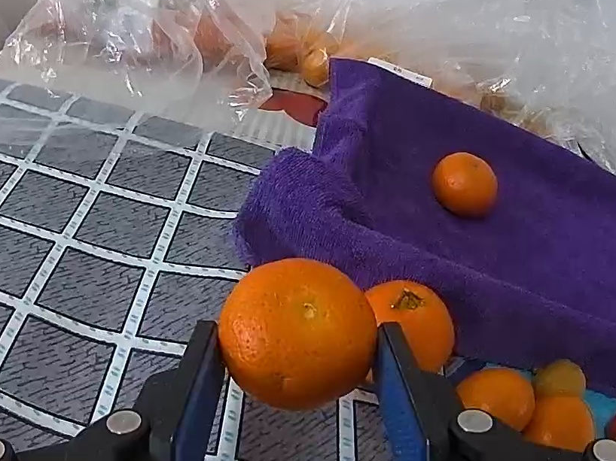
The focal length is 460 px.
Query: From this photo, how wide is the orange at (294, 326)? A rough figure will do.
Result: 0.04m
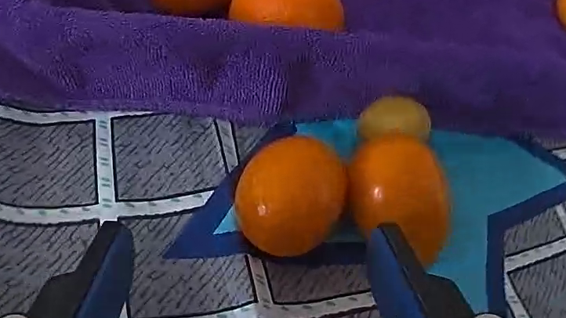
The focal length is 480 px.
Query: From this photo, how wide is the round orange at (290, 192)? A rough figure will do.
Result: 0.03m
